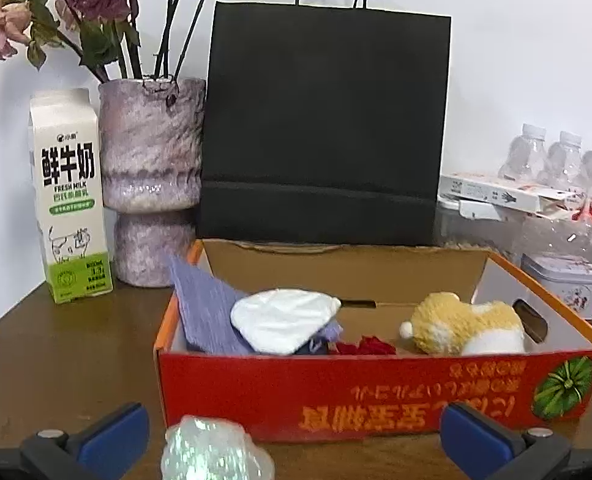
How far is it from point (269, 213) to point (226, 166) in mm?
68

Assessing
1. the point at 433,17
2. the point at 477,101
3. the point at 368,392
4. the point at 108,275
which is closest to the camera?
the point at 368,392

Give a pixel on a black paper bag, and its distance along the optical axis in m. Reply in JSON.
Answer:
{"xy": [323, 125], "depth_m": 0.465}

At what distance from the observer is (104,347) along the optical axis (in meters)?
0.379

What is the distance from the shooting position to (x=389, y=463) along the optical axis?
0.261 metres

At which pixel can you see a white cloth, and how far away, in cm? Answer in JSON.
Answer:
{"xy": [283, 315], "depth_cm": 35.9}

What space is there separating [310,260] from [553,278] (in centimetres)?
28.7

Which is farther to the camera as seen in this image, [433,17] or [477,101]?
[477,101]

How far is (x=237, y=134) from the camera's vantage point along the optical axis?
0.470 m

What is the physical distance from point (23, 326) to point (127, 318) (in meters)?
0.113

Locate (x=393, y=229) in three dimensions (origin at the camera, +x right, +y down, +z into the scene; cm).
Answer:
(10.5, -1.2, 48.5)

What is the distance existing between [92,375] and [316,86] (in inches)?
13.72

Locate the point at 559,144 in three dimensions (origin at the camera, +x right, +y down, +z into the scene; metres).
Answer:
(0.364, -0.143, 0.550)

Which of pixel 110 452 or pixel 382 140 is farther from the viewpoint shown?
pixel 382 140

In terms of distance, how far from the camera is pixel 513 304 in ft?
1.390

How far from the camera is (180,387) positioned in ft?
0.833

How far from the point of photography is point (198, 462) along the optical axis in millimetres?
190

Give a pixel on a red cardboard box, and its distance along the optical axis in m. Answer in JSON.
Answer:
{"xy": [378, 394], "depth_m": 0.266}

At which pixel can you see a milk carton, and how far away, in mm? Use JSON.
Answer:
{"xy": [72, 205], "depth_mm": 445}

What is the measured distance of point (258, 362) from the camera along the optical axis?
25.1 centimetres

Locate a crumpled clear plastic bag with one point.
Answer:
[210,474]

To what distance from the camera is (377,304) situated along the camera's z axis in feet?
1.623

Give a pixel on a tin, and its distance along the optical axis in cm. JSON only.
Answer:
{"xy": [564, 284], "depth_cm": 47.4}
